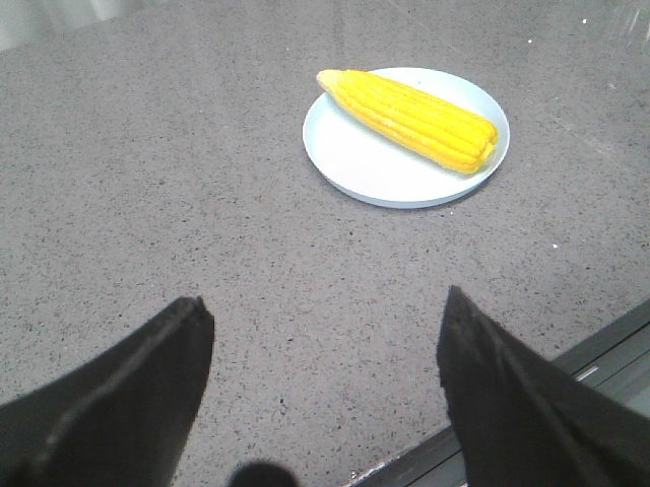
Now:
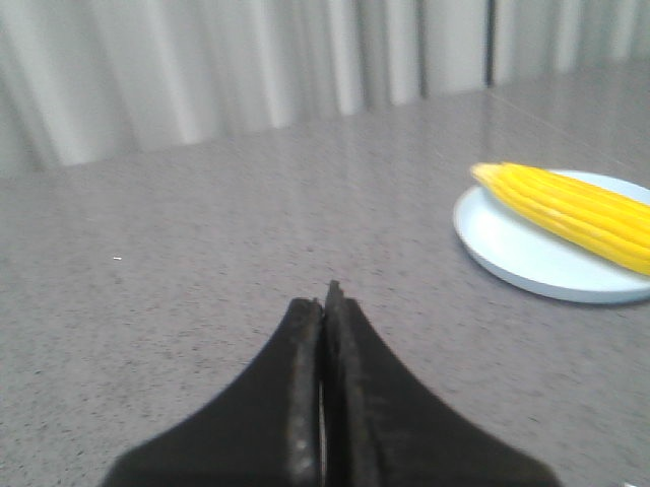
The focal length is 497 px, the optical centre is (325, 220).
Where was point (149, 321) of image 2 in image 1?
[1, 287]
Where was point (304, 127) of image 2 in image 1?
[138, 19]
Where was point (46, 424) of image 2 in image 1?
out of view
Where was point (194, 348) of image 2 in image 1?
[56, 310]
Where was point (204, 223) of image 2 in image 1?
[41, 161]
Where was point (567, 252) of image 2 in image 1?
[402, 157]
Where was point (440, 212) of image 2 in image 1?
[290, 122]
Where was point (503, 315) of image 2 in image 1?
[347, 229]
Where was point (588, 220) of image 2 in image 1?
[417, 129]
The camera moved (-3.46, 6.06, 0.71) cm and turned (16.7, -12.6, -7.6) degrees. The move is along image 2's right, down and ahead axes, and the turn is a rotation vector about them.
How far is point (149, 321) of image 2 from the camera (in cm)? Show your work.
In image 1: (1, 287)
Lens distortion: small
Without the rotation = (1, 287) rotated by (-16.7, 12.6, 7.6) degrees = (109, 392)
Parallax in y = 392 - 321 = 71 px
Pixels from centre = 392 - 220 = 172 px
Depth = (focal length * move down - pixels from centre * move ahead) / parallax = (497 * 6.06 - 172 * 0.71) / 71 = (3011.82 - 122.12) / 71 = 2889.7 / 71 = 40.7 cm
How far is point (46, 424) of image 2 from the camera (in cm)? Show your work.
In image 1: out of view, so can't triangulate
Depth by eye: about 32.7 cm
